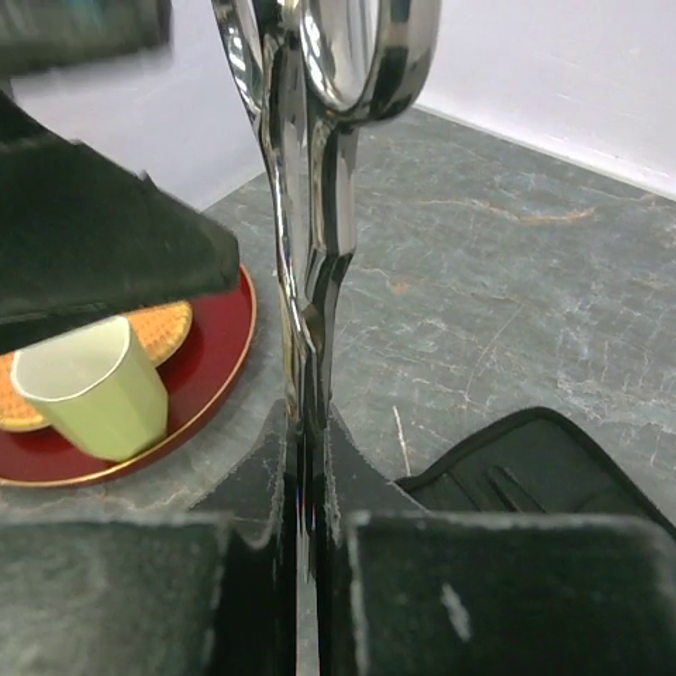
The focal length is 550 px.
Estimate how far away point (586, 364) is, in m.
0.441
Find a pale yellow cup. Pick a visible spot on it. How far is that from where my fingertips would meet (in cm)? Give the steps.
Where the fingertips would meet: at (308, 416), depth: about 14.9 cm
Pale yellow cup: at (95, 387), depth: about 34.8 cm
Ahead = object depth - fingertip depth = 34.8 - 14.9 = 19.9 cm
Right of the fingertips: about -13.8 cm
Down from the fingertips: about 1.0 cm
Straight-line distance = sqrt(ahead^2 + right^2 + down^2) = sqrt(19.9^2 + (-13.8)^2 + 1.0^2) = 24.2 cm
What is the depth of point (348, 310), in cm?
51.5
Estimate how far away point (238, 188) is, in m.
0.669
